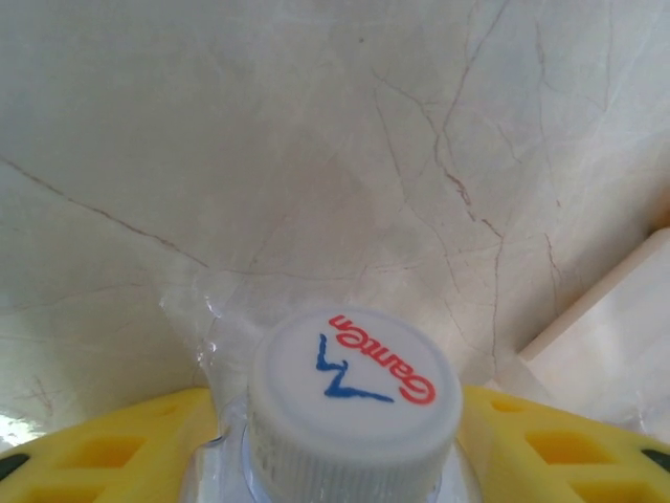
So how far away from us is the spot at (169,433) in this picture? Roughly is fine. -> approx. 7 cm
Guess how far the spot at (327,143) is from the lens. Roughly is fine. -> approx. 7 cm
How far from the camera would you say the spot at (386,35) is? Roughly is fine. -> approx. 7 cm
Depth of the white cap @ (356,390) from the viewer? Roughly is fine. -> approx. 7 cm
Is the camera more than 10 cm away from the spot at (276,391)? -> no
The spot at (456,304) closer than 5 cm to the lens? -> no
